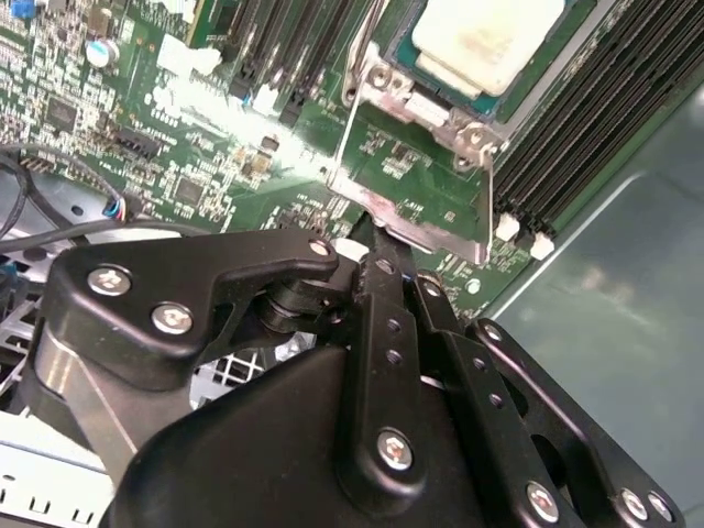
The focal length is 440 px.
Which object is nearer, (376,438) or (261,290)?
(376,438)

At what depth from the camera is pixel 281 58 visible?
0.538 feet

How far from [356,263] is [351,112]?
0.08m

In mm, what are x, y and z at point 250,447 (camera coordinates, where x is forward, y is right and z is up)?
(59, -14, -25)

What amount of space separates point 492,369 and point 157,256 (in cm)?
7.2

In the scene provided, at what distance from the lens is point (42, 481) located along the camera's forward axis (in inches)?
7.33

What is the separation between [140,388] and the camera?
67mm

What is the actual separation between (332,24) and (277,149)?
0.177 feet

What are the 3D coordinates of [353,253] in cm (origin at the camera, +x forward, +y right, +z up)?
(13.2, 0.1, 0.3)

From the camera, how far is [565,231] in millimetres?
207

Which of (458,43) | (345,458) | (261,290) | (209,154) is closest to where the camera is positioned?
(345,458)

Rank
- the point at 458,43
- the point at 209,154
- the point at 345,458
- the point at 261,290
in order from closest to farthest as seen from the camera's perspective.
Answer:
the point at 345,458
the point at 261,290
the point at 458,43
the point at 209,154

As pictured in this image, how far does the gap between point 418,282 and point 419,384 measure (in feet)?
0.17

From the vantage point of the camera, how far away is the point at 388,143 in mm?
187

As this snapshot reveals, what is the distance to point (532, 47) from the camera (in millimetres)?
158

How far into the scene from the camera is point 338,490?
0.196 ft

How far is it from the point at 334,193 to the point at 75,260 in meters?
0.14

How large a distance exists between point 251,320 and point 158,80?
12.1 cm

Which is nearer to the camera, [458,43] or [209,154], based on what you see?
[458,43]

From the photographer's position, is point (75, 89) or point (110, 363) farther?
point (75, 89)

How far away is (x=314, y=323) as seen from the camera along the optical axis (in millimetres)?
112

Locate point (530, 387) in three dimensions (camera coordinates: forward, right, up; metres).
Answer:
(0.104, 0.043, -0.030)

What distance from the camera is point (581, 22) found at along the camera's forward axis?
6.25 inches
